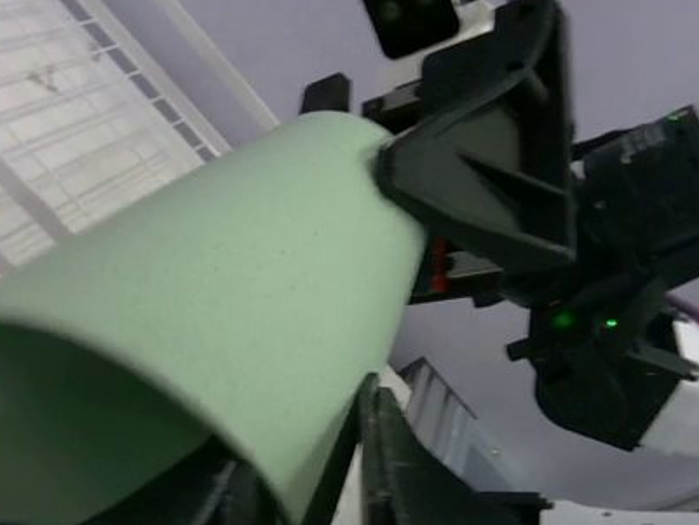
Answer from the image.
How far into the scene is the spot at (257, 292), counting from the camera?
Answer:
121 millimetres
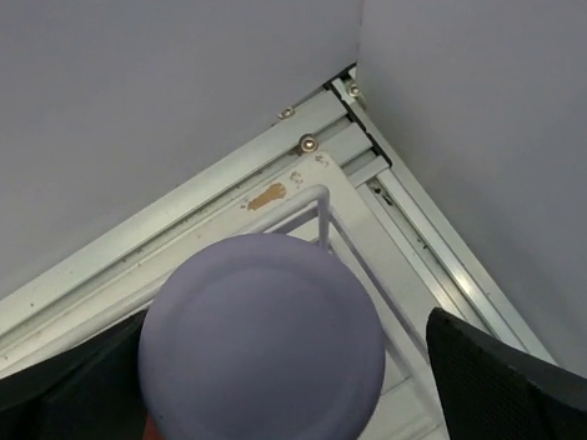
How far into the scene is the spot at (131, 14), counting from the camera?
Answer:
196 millimetres
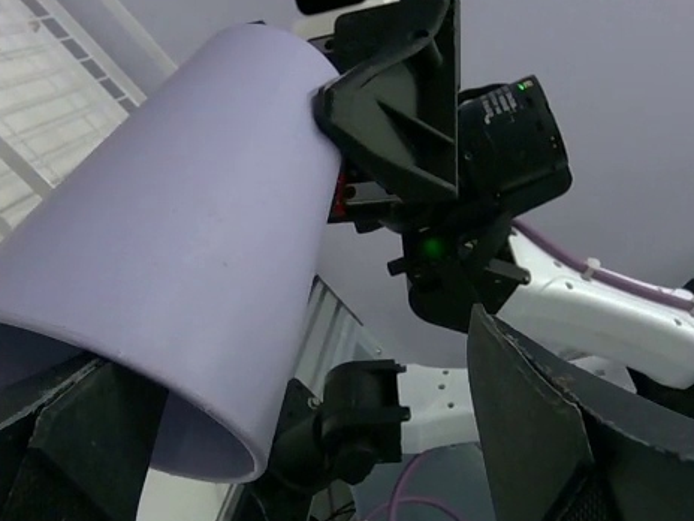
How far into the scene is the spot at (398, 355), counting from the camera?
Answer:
856 millimetres
